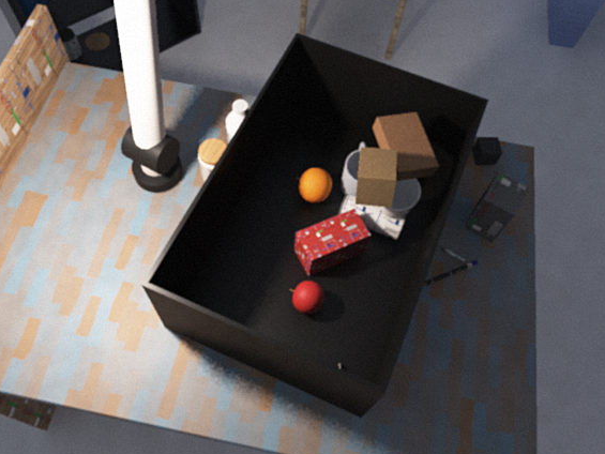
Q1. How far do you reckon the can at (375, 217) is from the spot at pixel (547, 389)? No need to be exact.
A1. ~1.1 m

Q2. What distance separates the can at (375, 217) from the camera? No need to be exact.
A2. ~1.1 m

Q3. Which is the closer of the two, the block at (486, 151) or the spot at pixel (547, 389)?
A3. The block at (486, 151)

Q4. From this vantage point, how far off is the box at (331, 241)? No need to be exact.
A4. ~1.1 m

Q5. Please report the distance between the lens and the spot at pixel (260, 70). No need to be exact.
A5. ~2.3 m

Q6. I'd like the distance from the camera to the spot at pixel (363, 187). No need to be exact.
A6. ~1.0 m

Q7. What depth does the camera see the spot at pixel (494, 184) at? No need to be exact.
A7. ~1.1 m

